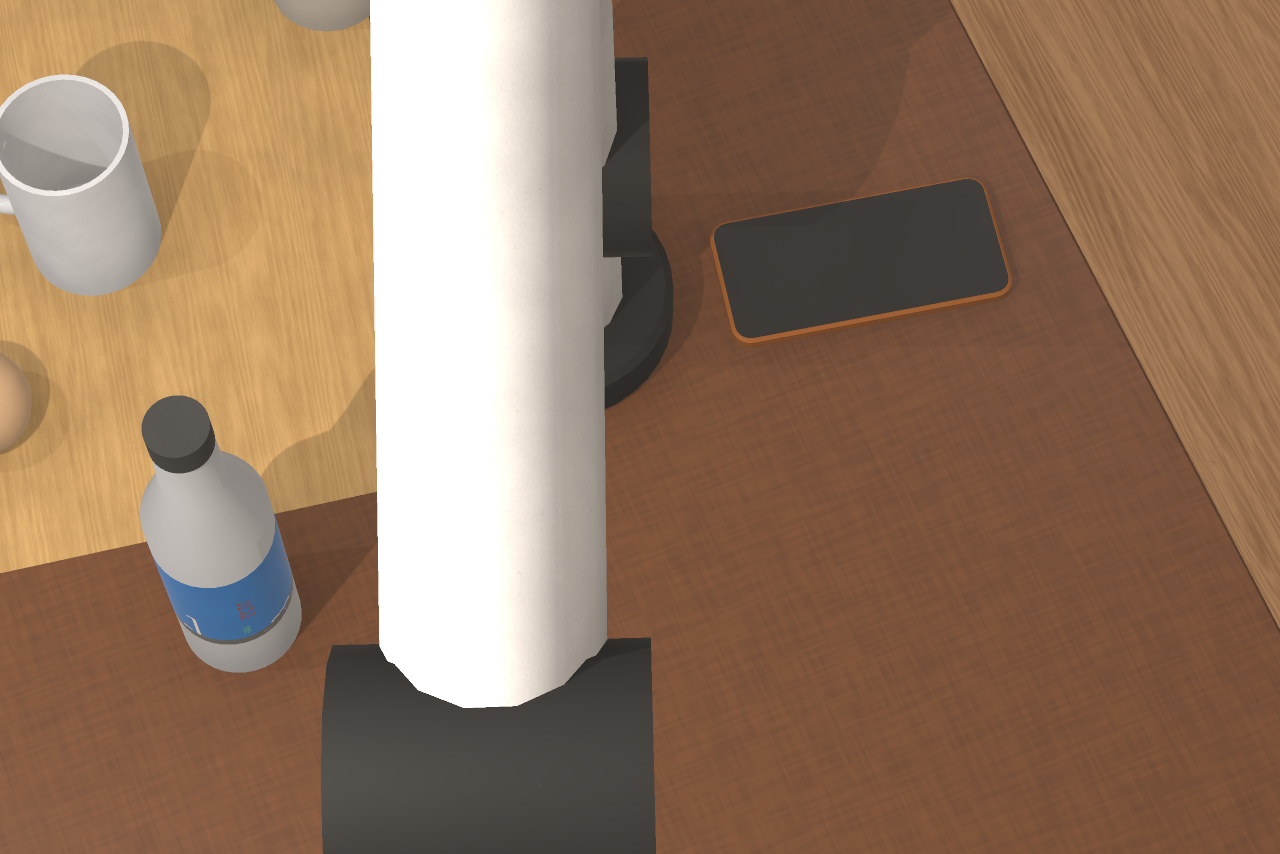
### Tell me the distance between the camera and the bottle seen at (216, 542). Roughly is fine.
5 ft

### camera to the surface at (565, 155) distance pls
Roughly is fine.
3 ft

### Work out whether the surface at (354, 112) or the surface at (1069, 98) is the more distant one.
the surface at (1069, 98)

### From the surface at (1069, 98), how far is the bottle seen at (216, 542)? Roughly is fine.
5 ft

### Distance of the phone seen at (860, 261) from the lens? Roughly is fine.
5 ft

